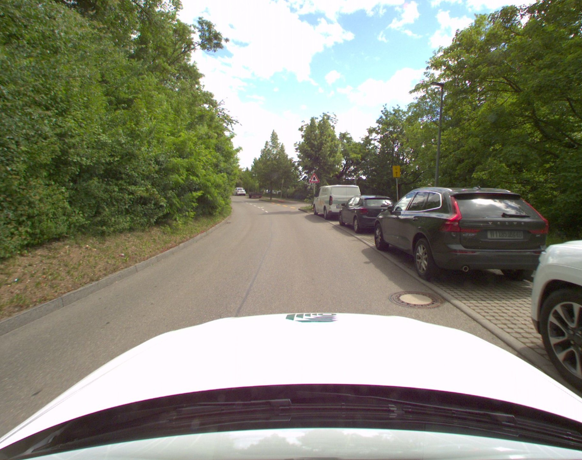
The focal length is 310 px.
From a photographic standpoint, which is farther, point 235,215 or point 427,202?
point 235,215

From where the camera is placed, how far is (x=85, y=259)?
5961mm

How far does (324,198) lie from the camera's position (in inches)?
703

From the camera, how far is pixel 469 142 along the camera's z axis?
911cm

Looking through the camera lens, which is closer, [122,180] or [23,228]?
[23,228]

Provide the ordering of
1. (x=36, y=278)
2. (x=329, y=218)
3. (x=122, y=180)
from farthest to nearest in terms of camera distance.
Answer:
(x=329, y=218) → (x=122, y=180) → (x=36, y=278)

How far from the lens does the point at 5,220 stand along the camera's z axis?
483 centimetres

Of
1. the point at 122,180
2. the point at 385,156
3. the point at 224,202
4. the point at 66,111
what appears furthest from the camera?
the point at 385,156

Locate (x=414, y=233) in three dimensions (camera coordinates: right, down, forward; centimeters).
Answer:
(237, 7, 585)

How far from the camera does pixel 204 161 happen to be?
11.2m

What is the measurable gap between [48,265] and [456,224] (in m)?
6.47

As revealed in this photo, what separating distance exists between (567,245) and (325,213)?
15166 millimetres

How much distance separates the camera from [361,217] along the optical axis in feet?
37.3

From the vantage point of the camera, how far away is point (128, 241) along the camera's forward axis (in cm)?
773

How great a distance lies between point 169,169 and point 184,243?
2281 mm

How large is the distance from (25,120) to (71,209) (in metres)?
2.03

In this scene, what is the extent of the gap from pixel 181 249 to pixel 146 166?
8.47 ft

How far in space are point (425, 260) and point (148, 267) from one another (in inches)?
226

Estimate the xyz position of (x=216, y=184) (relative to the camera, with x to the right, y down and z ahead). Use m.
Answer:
(-3.34, -2.11, 14.31)

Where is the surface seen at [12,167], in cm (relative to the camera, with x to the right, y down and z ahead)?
(-440, -99, 509)

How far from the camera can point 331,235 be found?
37.7ft

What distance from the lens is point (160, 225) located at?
10.5 metres

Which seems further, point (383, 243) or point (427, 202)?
point (383, 243)
